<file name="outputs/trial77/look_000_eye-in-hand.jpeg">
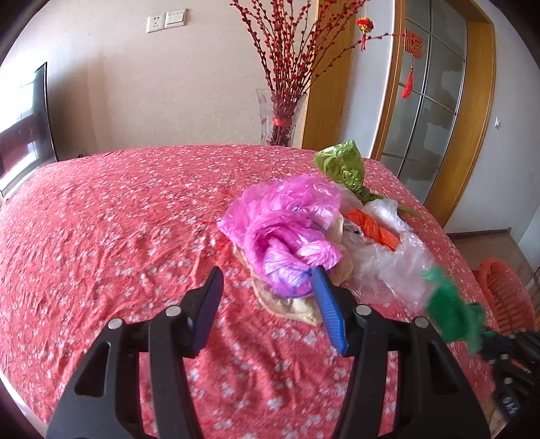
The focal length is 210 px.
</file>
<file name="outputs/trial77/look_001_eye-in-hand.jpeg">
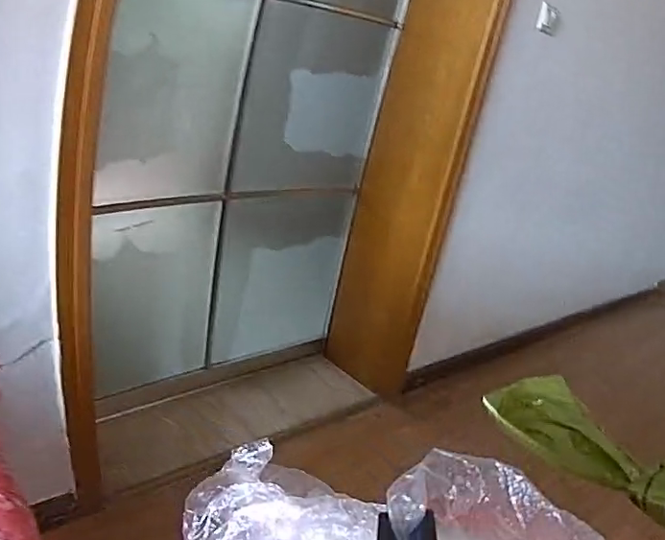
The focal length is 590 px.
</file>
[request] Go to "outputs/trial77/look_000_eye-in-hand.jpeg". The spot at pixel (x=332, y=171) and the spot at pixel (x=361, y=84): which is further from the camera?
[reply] spot at pixel (x=361, y=84)
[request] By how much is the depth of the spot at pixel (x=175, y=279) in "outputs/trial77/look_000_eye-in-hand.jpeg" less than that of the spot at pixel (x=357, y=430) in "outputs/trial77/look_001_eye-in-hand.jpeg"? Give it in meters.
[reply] 1.441
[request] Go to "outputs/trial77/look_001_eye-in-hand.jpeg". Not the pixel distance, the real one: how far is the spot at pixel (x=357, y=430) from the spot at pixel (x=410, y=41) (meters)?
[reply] 1.106
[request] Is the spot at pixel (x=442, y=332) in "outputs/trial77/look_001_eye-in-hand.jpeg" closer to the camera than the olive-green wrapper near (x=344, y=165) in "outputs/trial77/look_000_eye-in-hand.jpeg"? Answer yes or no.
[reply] no
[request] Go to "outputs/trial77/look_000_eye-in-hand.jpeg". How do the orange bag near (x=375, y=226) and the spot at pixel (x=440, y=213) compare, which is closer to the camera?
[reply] orange bag near (x=375, y=226)
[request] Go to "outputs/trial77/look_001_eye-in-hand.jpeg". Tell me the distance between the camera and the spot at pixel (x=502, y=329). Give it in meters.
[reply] 2.136
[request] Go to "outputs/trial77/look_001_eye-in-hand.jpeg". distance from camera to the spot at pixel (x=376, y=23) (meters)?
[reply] 1.540
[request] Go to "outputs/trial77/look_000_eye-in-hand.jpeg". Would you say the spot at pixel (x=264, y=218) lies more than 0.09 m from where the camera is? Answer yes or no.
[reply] yes
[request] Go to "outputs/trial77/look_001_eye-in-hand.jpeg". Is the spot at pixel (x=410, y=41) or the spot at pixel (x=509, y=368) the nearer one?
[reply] spot at pixel (x=410, y=41)
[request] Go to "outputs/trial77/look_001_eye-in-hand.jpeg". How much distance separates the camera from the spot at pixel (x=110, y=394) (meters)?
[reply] 1.464
